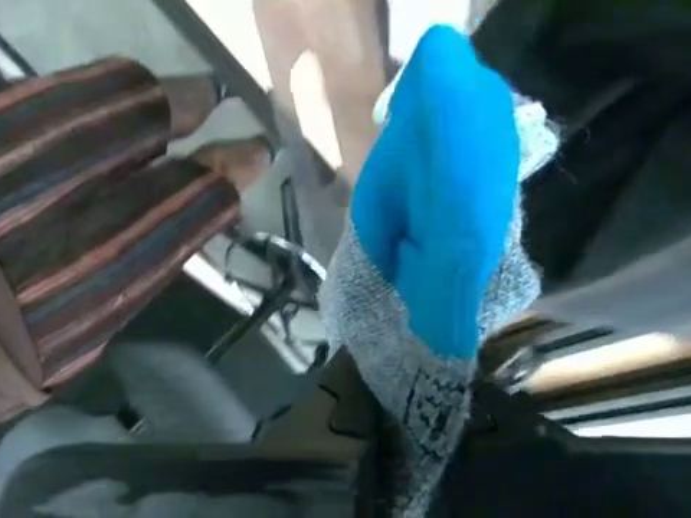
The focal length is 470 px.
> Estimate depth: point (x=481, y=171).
Approximately 0.065 metres
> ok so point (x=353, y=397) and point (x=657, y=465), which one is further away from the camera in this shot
Point (x=353, y=397)
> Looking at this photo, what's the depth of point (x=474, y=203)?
Approximately 0.065 metres
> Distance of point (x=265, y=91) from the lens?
Approximately 0.288 metres
